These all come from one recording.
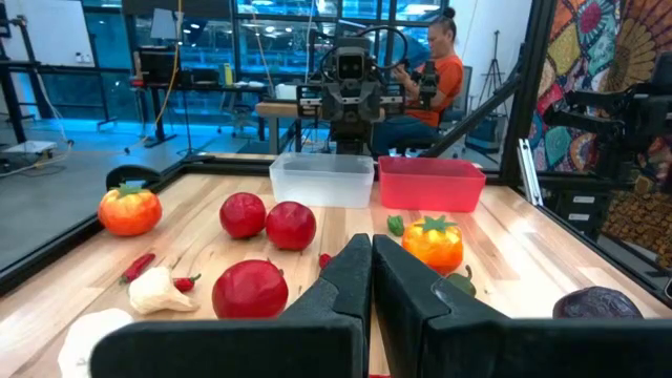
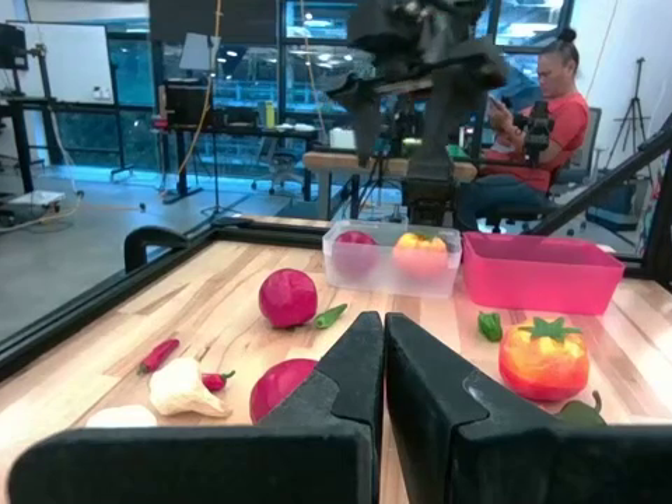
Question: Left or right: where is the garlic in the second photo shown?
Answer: left

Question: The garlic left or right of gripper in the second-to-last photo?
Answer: left

